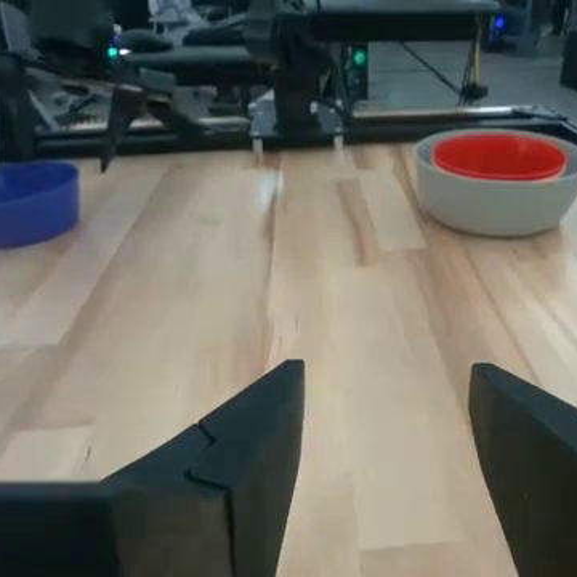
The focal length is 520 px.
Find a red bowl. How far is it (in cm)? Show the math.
Pixel: (489, 157)
Edges: (433, 157), (566, 157)
Span in the image = 566 - 433 = 133 px
Physical span ≈ 12.4 cm
Distance = focal length * physical span / span in the image = 520 * 12.4 / 133 = 48.5 cm
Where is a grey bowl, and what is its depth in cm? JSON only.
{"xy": [483, 207], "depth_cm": 44.7}
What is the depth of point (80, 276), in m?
0.420
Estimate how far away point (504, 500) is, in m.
0.089
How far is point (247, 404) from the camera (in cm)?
8.1
